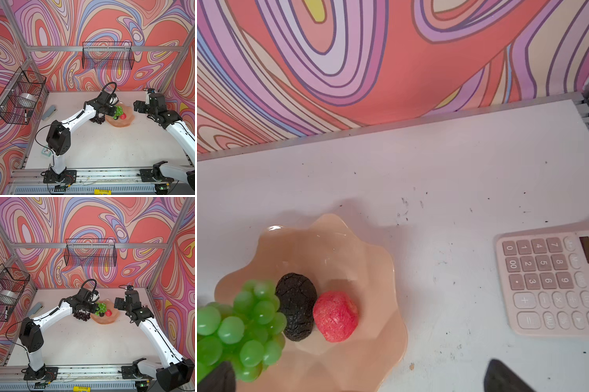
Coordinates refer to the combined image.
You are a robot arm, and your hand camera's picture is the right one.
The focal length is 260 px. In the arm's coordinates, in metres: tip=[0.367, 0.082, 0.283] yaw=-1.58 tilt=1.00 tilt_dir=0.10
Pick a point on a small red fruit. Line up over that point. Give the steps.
Small red fruit: at (335, 315)
Where the gripper would land: (398, 385)
Error right in the image ≈ -0.071 m
Error up in the image ≈ 0.068 m
Image right, in the arm's axes = (cos(yaw), sin(yaw)) = (cos(-1.58), sin(-1.58)) = (-0.009, -1.000)
Image up, in the arm's axes = (-sin(yaw), cos(yaw)) = (1.000, -0.009)
Move = error right × image right + error up × image up = -0.071 × (-0.009, -1.000) + 0.068 × (1.000, -0.009) = (0.069, 0.070) m
Target = tip + move = (0.367, 0.082) + (0.069, 0.070) = (0.436, 0.152) m
Length of the move = √(0.069² + 0.070²) = 0.098 m
Lined up already (within 0.02 m)? 0.098 ≥ 0.02, so no
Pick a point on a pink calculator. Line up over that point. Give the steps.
Pink calculator: at (581, 279)
Where the gripper would land: (398, 385)
Error right in the image ≈ 0.235 m
Error up in the image ≈ 0.110 m
Image right, in the arm's axes = (cos(yaw), sin(yaw)) = (cos(-1.58), sin(-1.58)) = (-0.009, -1.000)
Image up, in the arm's axes = (-sin(yaw), cos(yaw)) = (1.000, -0.009)
Move = error right × image right + error up × image up = 0.235 × (-0.009, -1.000) + 0.110 × (1.000, -0.009) = (0.108, -0.236) m
Target = tip + move = (0.367, 0.082) + (0.108, -0.236) = (0.475, -0.154) m
Length of the move = √(0.108² + (-0.236)²) = 0.260 m
Lined up already (within 0.02 m)? 0.260 ≥ 0.02, so no
